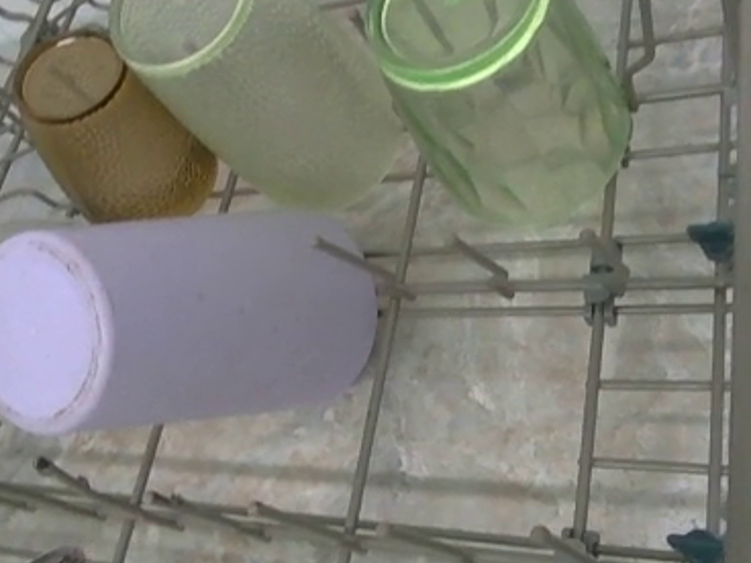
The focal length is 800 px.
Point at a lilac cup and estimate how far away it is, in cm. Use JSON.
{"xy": [176, 321], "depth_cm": 24.4}
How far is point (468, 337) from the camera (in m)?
0.358
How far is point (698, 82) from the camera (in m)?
0.370
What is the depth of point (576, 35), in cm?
26.7
